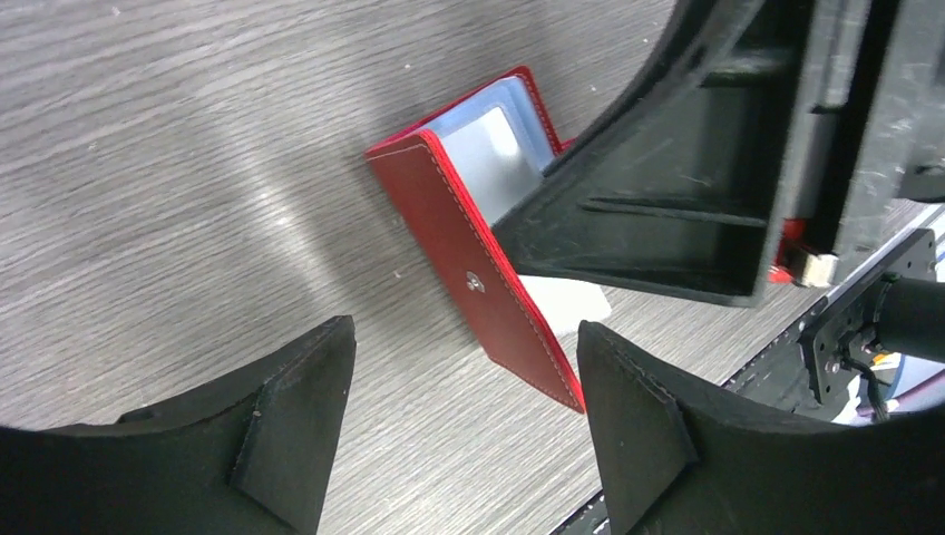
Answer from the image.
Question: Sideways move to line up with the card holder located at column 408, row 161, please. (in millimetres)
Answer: Left by 17 millimetres.

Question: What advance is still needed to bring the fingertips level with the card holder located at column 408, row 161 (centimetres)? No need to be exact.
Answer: Roughly 4 centimetres.

